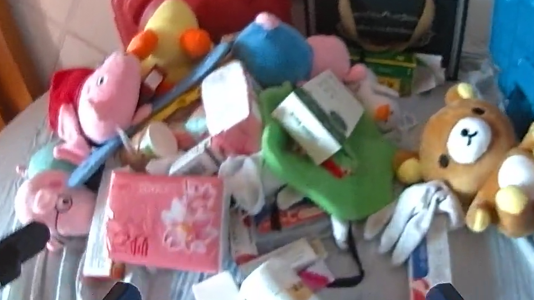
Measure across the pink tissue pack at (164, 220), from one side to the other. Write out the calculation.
Real span ~ 8.2 cm
Opposite edges: (161, 268), (167, 175)
Span in the image = sqrt((167 - 161)**2 + (268 - 175)**2) = 93 px
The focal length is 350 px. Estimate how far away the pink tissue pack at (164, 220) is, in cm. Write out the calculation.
Depth = focal length * real span / span in the image = 350 * 8.2 / 93 = 30.9 cm
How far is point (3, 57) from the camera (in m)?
0.64
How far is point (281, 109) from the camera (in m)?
0.34
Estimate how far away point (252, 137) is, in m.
0.35
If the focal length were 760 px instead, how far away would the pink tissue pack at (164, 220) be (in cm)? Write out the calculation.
Depth = focal length * real span / span in the image = 760 * 8.2 / 93 = 67.0 cm
